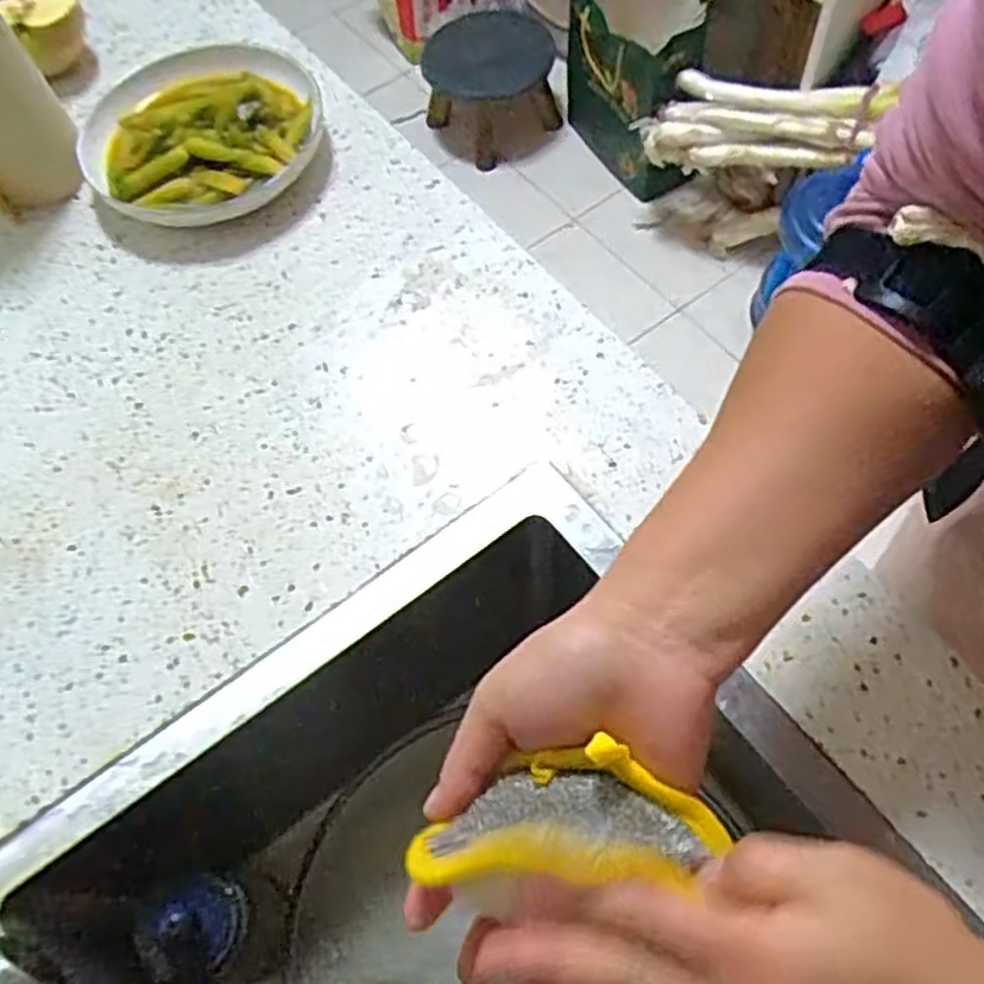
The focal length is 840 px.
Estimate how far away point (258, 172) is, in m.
0.64
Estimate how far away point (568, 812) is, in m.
0.28
